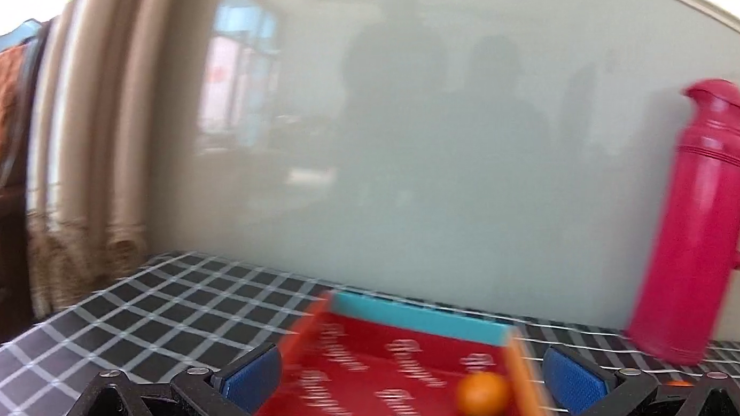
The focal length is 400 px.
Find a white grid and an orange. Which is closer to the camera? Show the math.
White grid: at (231, 307), depth ≈ 38.9 cm
Orange: at (483, 394), depth ≈ 27.9 cm
Comparison: 27.9 < 38.9
Answer: orange
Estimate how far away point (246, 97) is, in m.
0.512
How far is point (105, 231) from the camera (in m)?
0.485
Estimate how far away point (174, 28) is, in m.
0.486
